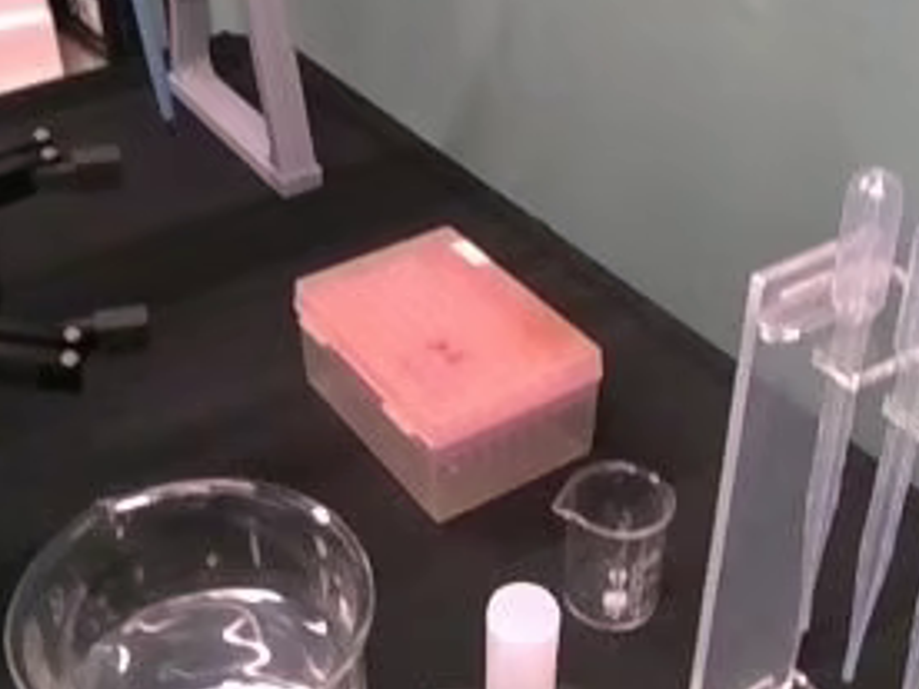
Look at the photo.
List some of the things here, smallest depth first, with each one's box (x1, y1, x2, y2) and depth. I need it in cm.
clear plastic pipette: [799, 166, 902, 629], 32.3 cm
small glass beaker: [553, 463, 676, 632], 48.4 cm
pink plastic box: [296, 230, 603, 519], 51.7 cm

